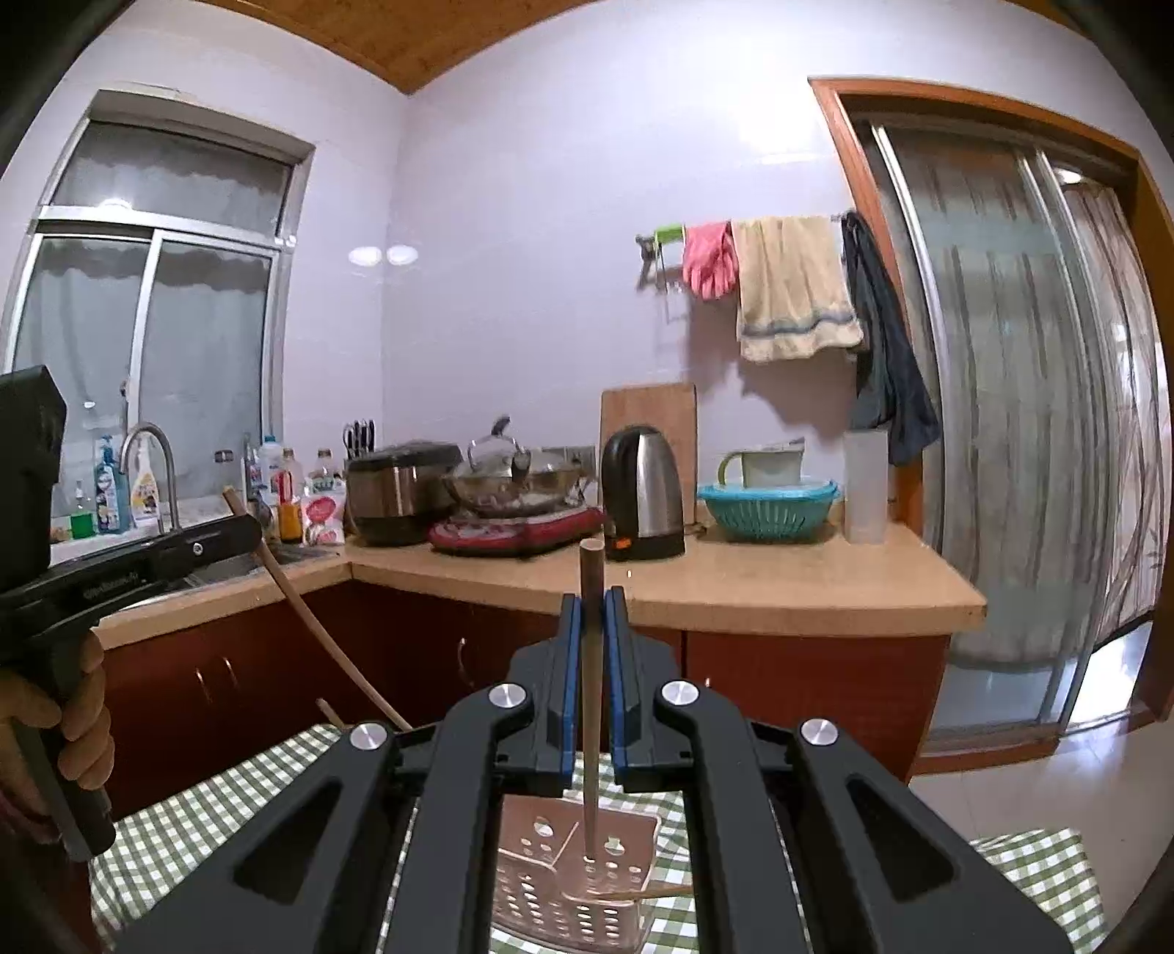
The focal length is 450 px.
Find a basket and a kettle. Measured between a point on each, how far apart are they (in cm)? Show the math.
Basket: pixel (748, 511), depth ≈ 80.2 cm
Kettle: pixel (637, 465), depth ≈ 74.9 cm
Gap across the image ≈ 22.8 cm
Depth gap = 80.2 - 74.9 = 5.3 cm
Distance = sqrt(gap across the image^2 + depth gap^2) = sqrt(22.8^2 + 5.3^2) = 23.4 cm
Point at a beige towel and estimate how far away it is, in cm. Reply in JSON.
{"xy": [792, 310], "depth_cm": 88.0}
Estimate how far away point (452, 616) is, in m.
0.760
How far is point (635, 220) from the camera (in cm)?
110.2
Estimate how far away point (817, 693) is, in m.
0.502
